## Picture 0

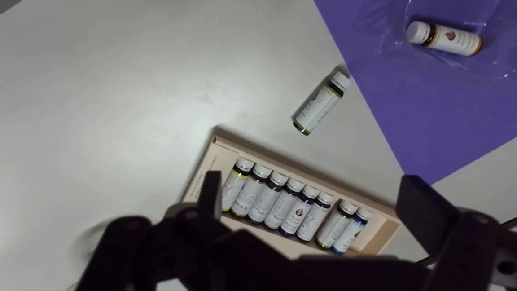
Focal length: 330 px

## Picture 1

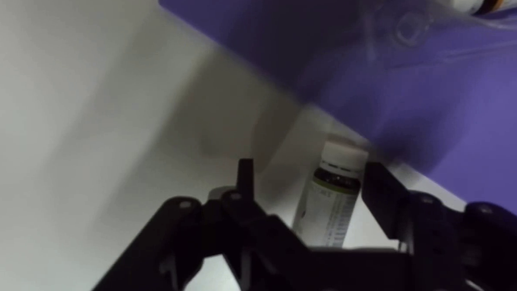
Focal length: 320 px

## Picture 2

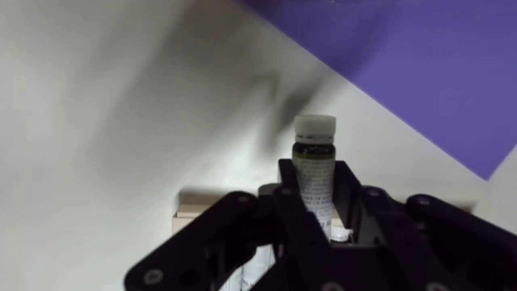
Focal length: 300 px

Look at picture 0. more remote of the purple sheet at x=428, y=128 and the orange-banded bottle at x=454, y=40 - the purple sheet
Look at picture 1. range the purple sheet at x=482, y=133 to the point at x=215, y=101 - 14.6 cm
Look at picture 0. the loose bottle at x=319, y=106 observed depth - 37.5 cm
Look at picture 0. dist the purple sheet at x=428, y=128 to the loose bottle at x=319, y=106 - 15.8 cm
